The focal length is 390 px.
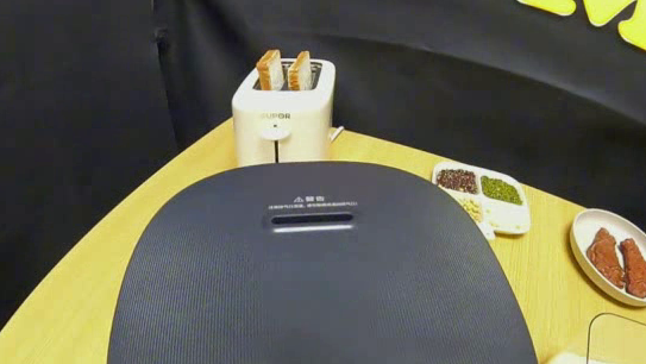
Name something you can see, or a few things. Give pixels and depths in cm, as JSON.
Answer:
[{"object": "rice cooker", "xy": [318, 319], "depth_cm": 15.4}]

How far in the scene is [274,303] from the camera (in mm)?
160

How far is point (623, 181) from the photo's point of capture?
601 millimetres

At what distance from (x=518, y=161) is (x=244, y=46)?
61.7 cm

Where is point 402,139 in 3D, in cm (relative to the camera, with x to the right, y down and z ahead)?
(15.4, -9.9, 74.5)

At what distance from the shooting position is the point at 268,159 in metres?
0.449

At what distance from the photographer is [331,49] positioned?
710 mm

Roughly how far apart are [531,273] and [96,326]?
50.4 cm

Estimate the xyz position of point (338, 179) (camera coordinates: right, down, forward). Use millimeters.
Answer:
(9, -2, 228)

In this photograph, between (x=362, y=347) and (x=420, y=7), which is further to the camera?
(x=420, y=7)

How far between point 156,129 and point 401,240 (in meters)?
0.835

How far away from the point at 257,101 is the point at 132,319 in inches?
12.37

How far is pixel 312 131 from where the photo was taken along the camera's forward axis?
43.4cm

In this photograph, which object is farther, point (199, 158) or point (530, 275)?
point (199, 158)

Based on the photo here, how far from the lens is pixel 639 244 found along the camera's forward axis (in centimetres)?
43.1

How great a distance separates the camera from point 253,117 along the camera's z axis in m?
0.415

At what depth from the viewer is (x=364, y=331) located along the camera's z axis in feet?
0.488

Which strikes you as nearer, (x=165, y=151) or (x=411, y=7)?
(x=411, y=7)
